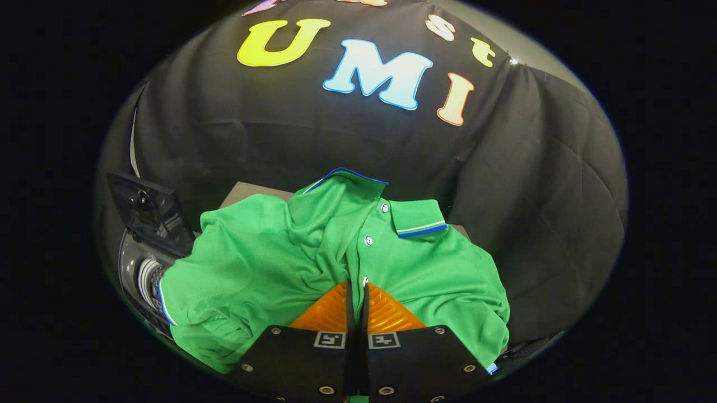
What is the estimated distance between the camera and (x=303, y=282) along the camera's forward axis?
14.4 centimetres

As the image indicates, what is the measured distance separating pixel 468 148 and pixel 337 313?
3.149 ft

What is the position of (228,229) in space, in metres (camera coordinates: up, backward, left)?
(-0.026, -0.161, 0.146)

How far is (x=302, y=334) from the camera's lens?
62 millimetres

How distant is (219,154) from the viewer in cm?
54.0

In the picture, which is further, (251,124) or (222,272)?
(251,124)

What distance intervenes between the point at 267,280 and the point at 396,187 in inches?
30.76

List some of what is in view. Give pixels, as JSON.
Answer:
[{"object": "black cloth wall", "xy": [532, 184]}, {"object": "small washing machine", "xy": [140, 268]}, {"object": "grey table", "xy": [246, 193]}]

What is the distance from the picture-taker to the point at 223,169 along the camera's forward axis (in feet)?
1.923

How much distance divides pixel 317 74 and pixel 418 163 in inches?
23.90

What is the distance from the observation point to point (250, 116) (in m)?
0.499

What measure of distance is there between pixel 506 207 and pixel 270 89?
1.101 m

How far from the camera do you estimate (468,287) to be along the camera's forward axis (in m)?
0.168

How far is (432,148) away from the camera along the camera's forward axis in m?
0.741

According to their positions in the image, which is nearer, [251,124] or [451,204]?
[251,124]

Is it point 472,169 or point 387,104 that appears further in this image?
point 472,169

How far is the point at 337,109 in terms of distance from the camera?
57.2cm

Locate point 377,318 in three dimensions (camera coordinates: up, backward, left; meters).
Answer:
(-0.073, -0.089, -0.009)
